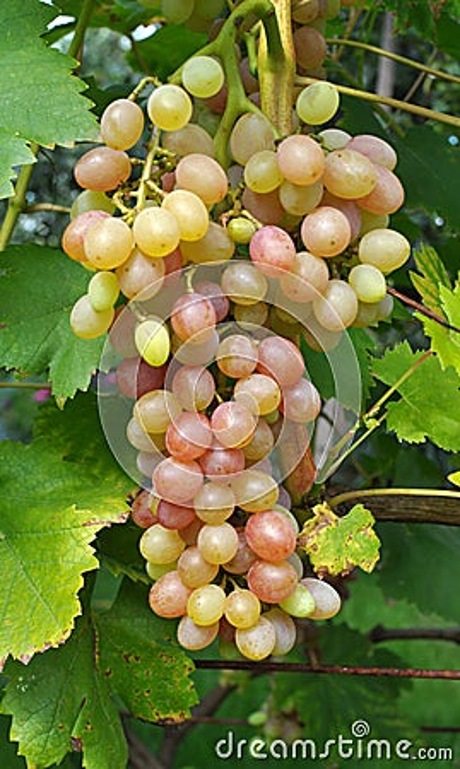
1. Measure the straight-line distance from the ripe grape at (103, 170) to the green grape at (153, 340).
~8 cm
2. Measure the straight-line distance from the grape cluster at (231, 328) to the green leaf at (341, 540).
~10 cm
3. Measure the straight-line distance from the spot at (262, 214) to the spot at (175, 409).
~9 cm
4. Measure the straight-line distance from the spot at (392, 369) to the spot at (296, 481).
~13 cm
